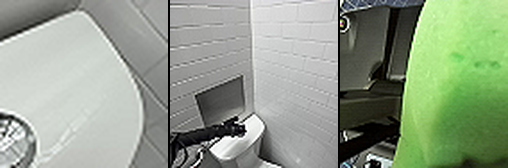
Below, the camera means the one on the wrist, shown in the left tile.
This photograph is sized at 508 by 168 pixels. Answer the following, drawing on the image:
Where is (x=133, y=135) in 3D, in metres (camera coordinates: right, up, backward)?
(0.059, -0.063, -0.297)

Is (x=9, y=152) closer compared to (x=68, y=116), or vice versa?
(x=9, y=152)

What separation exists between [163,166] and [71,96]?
0.286 metres

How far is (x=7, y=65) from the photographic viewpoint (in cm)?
26.8

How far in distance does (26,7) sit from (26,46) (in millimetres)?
56

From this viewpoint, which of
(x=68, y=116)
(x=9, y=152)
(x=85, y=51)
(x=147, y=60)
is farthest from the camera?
(x=147, y=60)

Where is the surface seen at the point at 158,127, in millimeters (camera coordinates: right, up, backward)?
(132, -77, -433)

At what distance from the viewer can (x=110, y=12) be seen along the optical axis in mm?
399

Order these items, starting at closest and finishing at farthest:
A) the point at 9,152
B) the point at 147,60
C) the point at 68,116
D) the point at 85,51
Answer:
1. the point at 9,152
2. the point at 68,116
3. the point at 85,51
4. the point at 147,60

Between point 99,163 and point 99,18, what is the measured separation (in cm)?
24.9

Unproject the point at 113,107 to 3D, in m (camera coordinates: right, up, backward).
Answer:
(0.036, -0.029, -0.306)

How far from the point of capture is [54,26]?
1.114ft

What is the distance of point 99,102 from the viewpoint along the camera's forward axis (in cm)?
29.8

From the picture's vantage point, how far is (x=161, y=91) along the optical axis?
0.400 meters

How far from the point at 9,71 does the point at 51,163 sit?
0.104 m

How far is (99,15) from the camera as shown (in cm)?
41.3

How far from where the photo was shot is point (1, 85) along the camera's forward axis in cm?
25.1

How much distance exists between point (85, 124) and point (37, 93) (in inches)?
2.36

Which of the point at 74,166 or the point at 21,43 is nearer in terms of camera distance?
the point at 74,166

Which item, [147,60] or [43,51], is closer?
[43,51]

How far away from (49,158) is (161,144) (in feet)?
0.915

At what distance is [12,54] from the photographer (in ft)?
0.918

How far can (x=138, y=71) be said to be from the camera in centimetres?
41.0
